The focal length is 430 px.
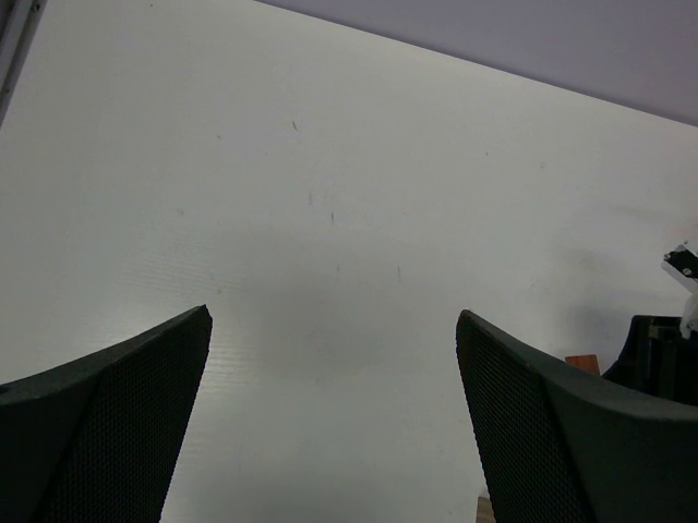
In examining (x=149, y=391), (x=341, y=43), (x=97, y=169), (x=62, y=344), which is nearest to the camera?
(x=149, y=391)

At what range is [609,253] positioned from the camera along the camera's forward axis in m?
0.531

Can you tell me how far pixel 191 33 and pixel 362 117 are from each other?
20.6 centimetres

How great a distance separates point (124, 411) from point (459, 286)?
15.48 inches

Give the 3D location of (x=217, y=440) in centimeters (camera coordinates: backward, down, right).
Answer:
(-33.6, 14.0, -10.3)

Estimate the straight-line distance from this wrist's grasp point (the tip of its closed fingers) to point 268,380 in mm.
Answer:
236

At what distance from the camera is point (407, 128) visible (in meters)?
0.502

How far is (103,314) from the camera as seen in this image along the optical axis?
34.2 centimetres

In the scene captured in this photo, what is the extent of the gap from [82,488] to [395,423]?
1.089 feet

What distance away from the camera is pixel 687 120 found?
0.677 meters

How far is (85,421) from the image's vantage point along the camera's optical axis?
0.081m

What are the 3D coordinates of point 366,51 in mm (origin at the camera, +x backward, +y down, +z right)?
(-525, -263, 24)

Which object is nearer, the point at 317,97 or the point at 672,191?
the point at 317,97

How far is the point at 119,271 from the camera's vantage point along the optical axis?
35.6 cm

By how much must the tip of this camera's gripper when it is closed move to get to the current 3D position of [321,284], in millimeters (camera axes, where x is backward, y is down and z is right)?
(-256, 2, -19)

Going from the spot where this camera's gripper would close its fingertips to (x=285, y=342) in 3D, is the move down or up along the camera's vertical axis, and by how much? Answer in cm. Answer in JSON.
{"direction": "down", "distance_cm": 5.2}

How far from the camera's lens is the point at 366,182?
0.459 meters

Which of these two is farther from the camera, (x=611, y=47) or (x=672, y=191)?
(x=672, y=191)

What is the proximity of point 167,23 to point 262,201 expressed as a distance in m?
0.230

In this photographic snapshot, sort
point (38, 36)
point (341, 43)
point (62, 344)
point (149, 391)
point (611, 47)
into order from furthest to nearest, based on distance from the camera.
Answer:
point (611, 47)
point (341, 43)
point (38, 36)
point (62, 344)
point (149, 391)

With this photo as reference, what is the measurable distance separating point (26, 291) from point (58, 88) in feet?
0.646

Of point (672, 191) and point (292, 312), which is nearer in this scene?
point (292, 312)

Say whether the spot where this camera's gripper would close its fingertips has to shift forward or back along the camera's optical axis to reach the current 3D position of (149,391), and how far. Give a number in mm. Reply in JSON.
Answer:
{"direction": "back", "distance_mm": 44}

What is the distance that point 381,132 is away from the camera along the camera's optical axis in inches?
19.22

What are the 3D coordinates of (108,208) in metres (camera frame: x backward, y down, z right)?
(-0.371, -0.049, -0.209)

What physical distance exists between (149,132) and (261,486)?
0.333 metres

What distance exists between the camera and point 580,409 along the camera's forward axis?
6.7 centimetres
